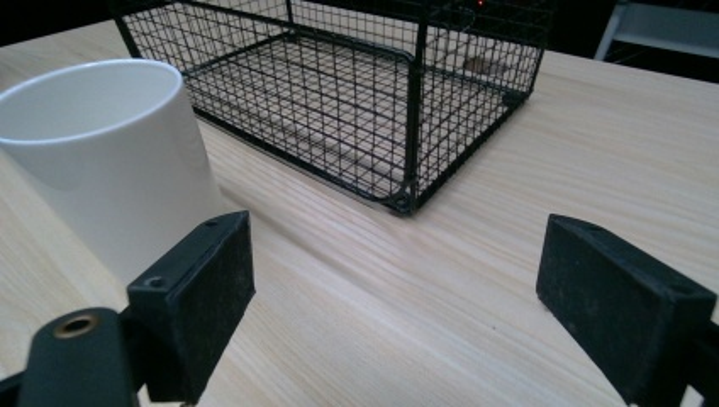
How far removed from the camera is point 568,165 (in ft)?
0.886

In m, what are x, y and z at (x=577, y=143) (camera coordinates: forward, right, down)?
(0.289, 0.172, -0.047)

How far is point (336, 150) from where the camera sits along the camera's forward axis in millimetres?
289

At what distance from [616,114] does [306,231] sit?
0.944 ft

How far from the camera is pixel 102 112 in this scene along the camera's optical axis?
184mm

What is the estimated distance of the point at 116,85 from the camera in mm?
180

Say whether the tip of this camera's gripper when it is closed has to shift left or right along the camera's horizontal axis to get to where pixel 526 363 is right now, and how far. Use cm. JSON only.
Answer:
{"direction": "right", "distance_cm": 6.7}

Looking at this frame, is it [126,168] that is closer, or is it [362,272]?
[126,168]

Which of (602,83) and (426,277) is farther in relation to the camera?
(602,83)

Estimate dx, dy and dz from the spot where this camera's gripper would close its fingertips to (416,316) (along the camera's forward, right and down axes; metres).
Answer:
(0.074, 0.020, 0.051)

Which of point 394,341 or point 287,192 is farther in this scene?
point 287,192

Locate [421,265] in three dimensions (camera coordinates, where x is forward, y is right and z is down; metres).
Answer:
(0.209, 0.035, 0.035)

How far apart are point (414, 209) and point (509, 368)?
103 millimetres

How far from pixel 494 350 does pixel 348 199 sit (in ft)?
0.421

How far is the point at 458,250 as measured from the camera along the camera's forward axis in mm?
216

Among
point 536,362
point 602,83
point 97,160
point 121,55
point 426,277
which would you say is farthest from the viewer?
point 121,55

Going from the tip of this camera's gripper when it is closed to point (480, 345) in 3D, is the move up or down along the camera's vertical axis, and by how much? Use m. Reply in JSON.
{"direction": "down", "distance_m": 0.061}

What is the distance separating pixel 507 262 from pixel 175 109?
7.24 inches

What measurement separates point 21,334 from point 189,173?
0.411 feet

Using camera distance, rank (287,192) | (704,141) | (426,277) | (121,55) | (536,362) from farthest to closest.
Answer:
(121,55) > (704,141) > (287,192) > (426,277) > (536,362)

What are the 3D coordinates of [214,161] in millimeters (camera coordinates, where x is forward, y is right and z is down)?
(288, -113, -32)

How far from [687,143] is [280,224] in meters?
0.314

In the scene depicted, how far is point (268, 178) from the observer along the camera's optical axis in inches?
10.63

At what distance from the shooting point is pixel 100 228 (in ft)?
0.500

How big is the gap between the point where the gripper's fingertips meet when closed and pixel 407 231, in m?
0.118

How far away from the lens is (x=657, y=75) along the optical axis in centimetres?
36.6

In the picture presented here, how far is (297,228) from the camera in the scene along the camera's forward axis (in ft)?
0.765
